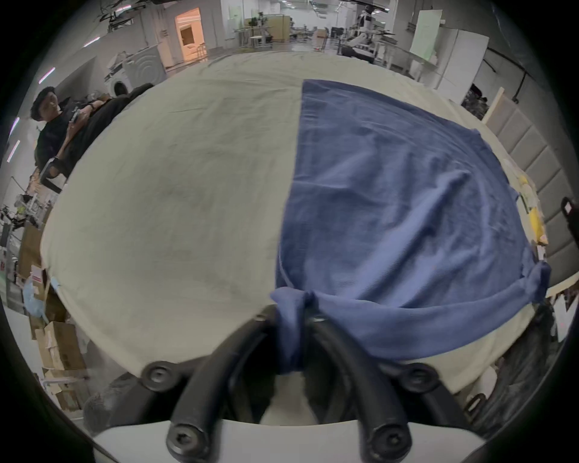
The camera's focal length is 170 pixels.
1. In this picture, how far from the camera is the bed sheet at 175,193? Round it. If it isn't there, say "None".
0.15 m.
2. How far from point 178,129 is point 322,359? Round it.
0.32 m.
3. Locate a blue short-sleeved shirt and estimate the distance from the camera (m). If it isn't there, say "None".
391,200, 0.15 m
4. How far apart, point to point, are point 151,229 and point 264,197? Round it.
0.12 m.
